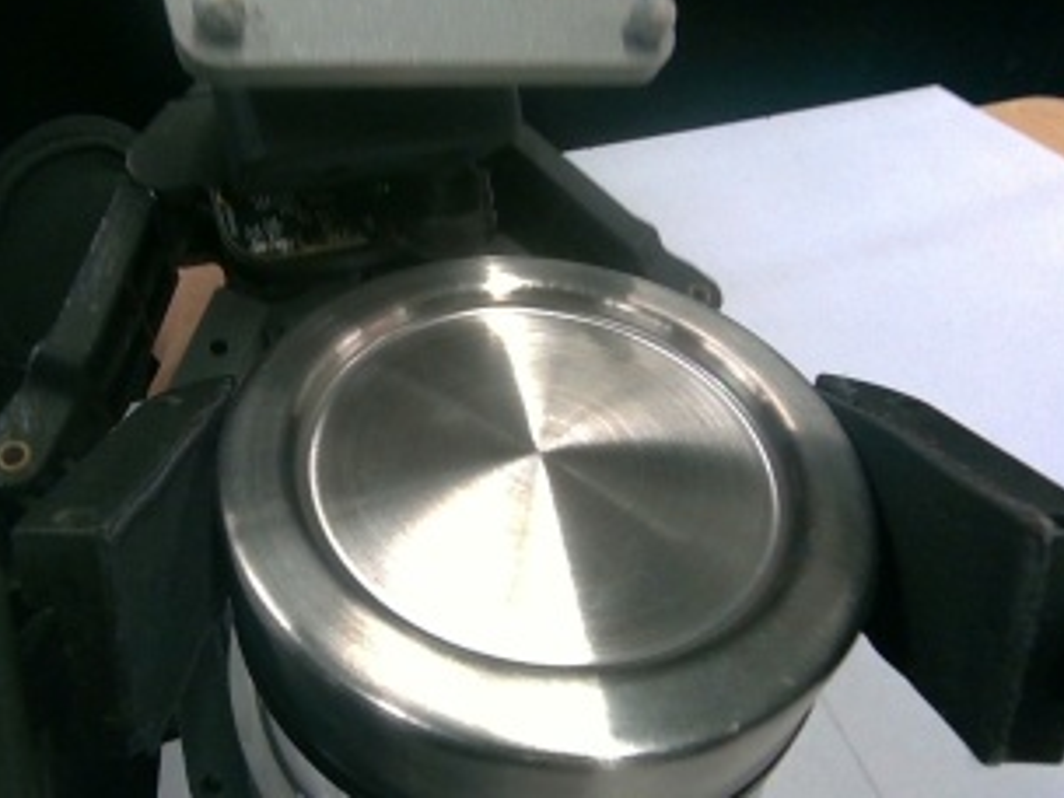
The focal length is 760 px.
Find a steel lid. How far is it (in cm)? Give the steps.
Location: (544, 502)
Edge pixels: (229, 526), (869, 526)
Apparent span = 869 - 229 = 640 px
Real span ≈ 6.1 cm
Distance from the camera = focal length * real span / apparent span = 760 * 6.1 / 640 = 7.2 cm
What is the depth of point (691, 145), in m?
0.483
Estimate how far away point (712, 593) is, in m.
0.068
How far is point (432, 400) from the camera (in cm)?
8.2
